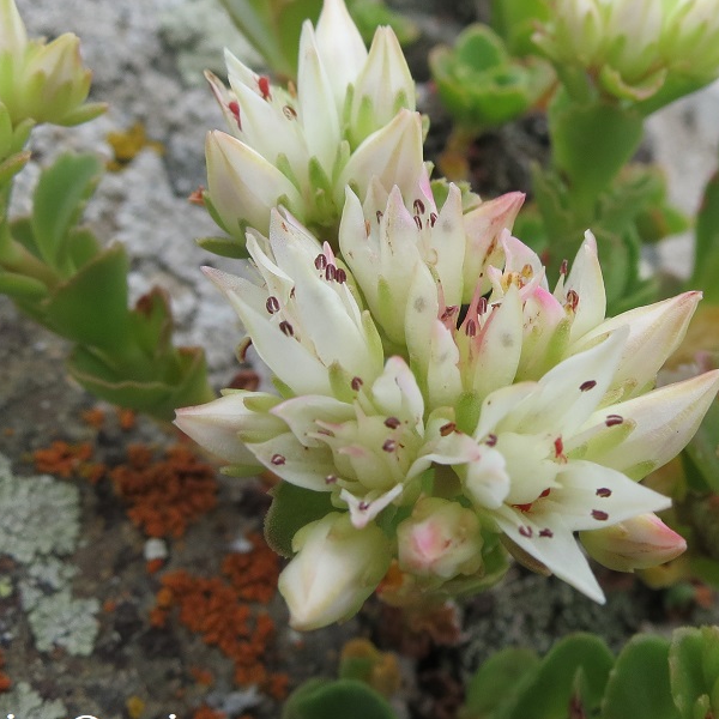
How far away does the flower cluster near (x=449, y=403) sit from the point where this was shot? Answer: I'd estimate 85 mm.
